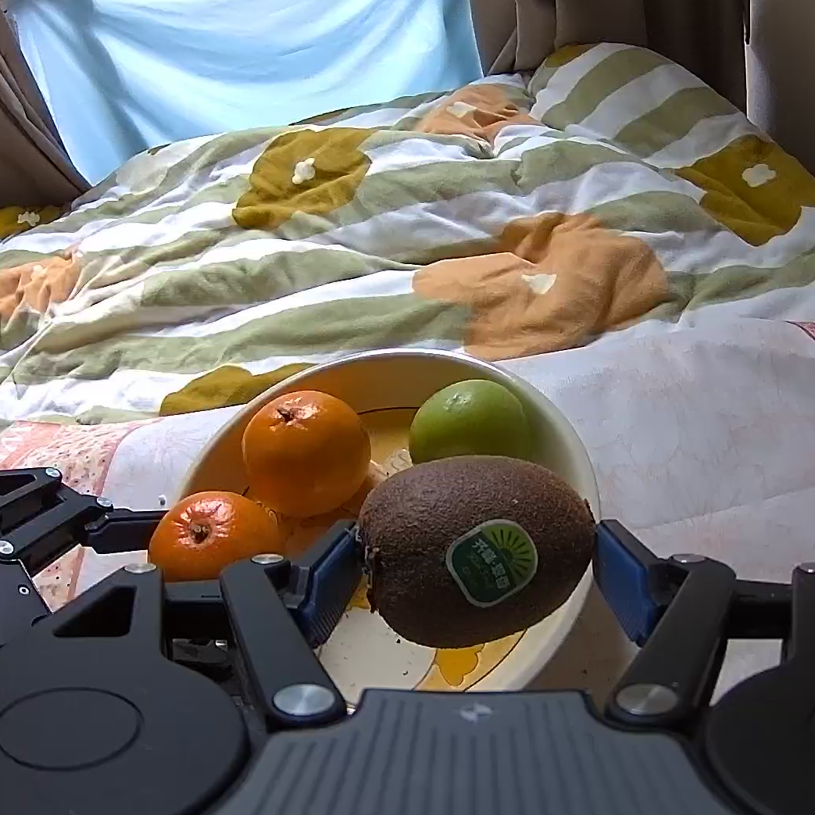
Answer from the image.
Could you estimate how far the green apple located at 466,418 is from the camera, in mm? 241 mm
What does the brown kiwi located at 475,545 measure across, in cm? 5.2 cm
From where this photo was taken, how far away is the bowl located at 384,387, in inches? 12.0 in
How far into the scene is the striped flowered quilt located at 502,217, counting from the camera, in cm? 72.6 cm
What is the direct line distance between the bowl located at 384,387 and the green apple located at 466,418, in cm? 7.9 cm
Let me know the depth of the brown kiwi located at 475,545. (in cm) 11.8 cm
